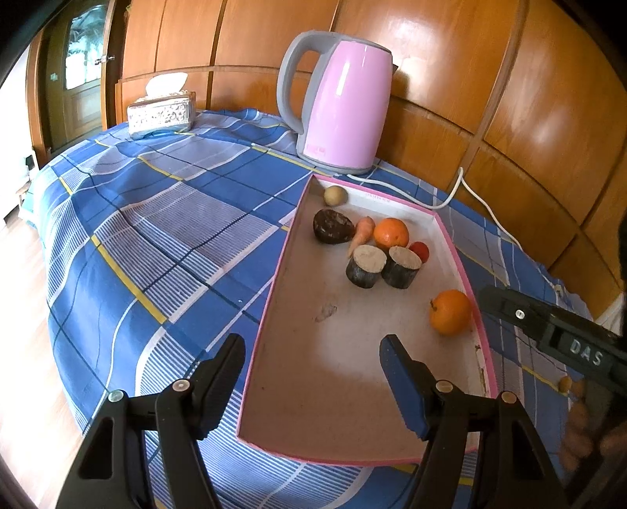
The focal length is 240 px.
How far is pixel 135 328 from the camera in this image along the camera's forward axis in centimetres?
14.4

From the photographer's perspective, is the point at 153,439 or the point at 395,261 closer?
the point at 153,439

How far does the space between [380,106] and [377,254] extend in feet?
0.891

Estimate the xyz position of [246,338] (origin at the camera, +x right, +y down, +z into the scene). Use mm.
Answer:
(-45, 46, 160)

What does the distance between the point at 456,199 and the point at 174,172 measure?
1.809 ft

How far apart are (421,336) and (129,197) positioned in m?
0.374

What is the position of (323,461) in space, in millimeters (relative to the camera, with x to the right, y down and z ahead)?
(6, 93, 92)

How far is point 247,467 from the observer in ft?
0.356

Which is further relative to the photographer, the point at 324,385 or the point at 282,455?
the point at 324,385

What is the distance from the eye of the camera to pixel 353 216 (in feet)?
0.963

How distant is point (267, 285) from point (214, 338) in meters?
0.064

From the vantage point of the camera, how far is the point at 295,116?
0.331 metres

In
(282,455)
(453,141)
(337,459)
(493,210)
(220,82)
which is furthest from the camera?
(220,82)

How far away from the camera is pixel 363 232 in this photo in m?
0.247

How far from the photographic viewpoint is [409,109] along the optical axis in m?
0.402

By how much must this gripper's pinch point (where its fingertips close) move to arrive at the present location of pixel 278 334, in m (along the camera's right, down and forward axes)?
(-0.024, 0.009, 0.037)

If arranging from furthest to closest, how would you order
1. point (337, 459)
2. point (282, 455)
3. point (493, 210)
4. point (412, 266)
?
point (493, 210) > point (412, 266) > point (337, 459) > point (282, 455)

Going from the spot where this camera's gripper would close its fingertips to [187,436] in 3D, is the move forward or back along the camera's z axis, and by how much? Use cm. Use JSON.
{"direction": "back", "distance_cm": 8.3}

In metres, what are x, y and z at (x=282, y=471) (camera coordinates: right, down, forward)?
(-0.018, 0.123, 0.111)

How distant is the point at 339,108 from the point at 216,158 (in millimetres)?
216

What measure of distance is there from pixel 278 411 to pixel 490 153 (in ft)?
1.933

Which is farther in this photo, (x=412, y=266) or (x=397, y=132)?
(x=397, y=132)

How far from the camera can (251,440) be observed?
0.372ft

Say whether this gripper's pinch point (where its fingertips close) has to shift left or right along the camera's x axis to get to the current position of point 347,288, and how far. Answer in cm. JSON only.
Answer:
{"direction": "right", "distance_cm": 3.2}

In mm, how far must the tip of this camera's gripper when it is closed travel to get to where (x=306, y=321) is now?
49

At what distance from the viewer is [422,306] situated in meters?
0.215

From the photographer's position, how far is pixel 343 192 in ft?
0.957
